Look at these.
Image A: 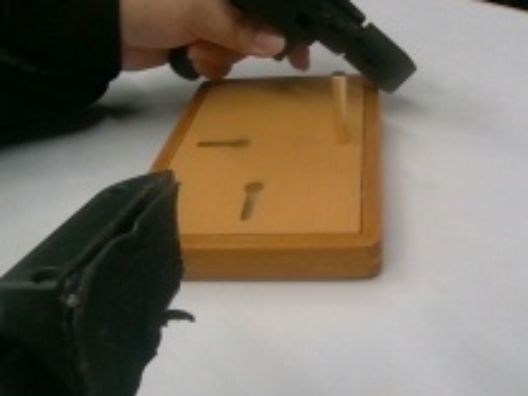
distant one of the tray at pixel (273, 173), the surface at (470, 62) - the surface at (470, 62)
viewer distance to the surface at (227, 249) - 10 in
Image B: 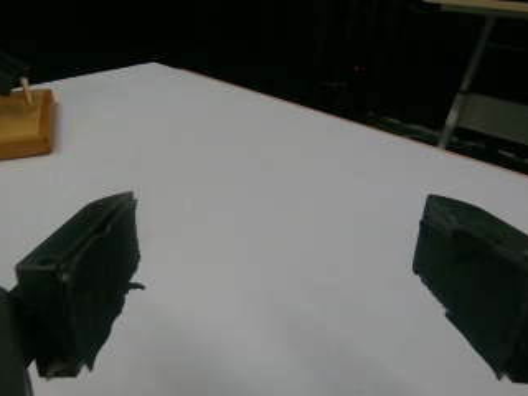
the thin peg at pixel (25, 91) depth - 16 in
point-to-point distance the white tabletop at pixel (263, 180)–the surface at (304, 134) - 5 in
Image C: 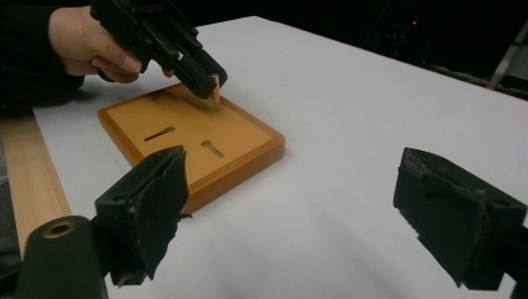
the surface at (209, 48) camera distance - 20 in
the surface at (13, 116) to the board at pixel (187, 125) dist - 10 in
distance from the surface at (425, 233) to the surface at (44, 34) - 14 in
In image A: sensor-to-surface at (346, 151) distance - 12 in
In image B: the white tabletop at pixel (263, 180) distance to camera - 14 in
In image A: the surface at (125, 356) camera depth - 3 in
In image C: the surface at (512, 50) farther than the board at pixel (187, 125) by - 41 in
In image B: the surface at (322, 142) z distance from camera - 18 in
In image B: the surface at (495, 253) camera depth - 3 in
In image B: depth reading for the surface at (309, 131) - 19 in
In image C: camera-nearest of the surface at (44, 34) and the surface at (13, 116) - the surface at (44, 34)
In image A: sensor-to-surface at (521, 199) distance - 11 in
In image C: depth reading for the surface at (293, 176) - 10 in
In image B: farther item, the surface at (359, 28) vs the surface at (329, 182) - the surface at (359, 28)
